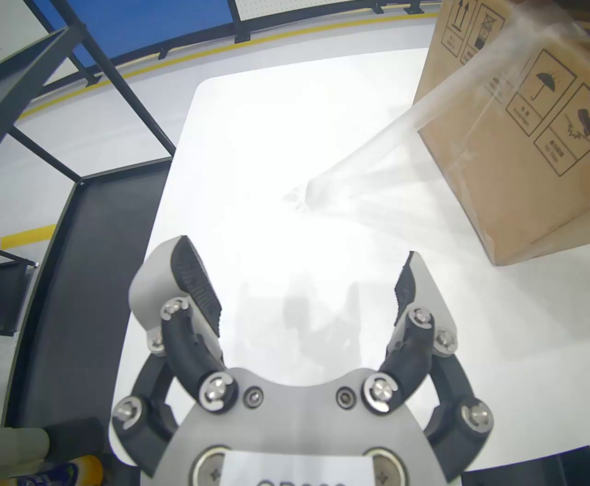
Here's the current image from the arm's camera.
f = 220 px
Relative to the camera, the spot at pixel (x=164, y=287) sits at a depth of 85 mm.
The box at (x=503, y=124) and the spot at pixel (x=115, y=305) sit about 681 mm from each other.
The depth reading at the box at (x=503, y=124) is 161 mm.
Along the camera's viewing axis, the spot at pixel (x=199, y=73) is 1667 mm out.
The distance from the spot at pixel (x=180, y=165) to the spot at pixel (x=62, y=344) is 484 mm.
